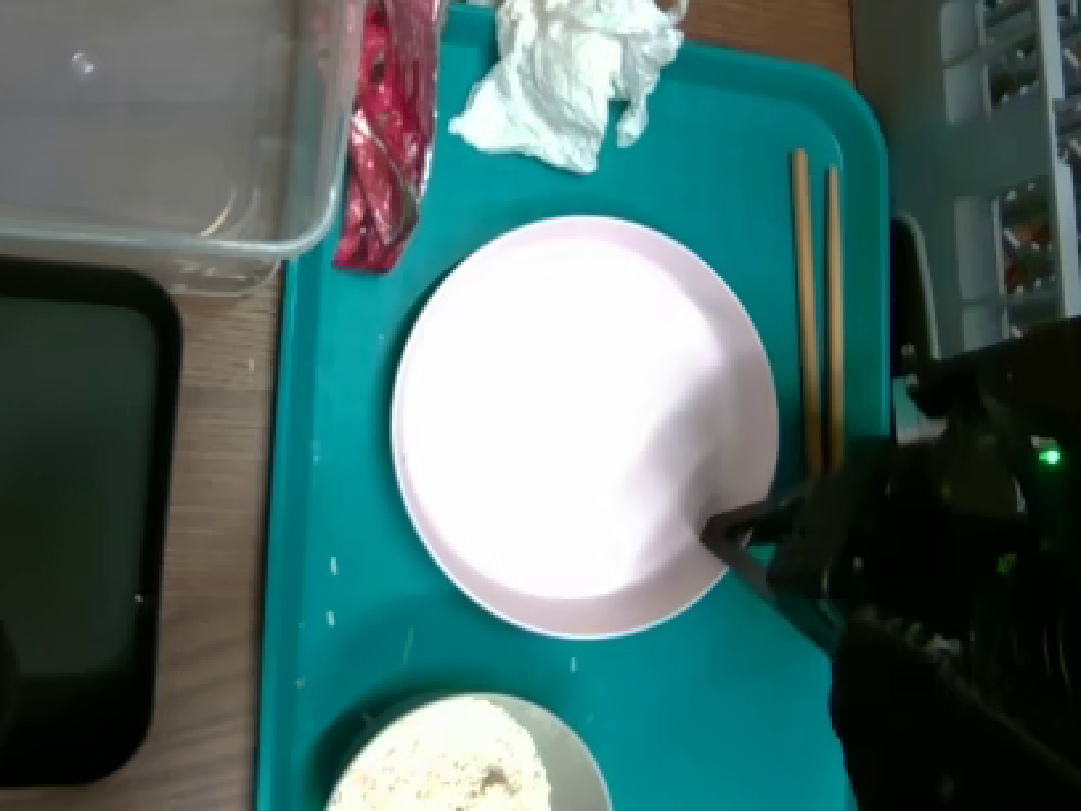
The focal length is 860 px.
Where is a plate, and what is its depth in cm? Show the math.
Pixel: (586, 396)
Edge pixels: (585, 218), (585, 637)
Span in pixels = 637 - 218 = 419 px
Actual span ≈ 19.2 cm
Depth = focal length * actual span / span in pixels = 860 * 19.2 / 419 = 39.4 cm
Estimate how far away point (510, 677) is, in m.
0.384
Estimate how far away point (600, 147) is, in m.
0.421
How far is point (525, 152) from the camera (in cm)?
40.8
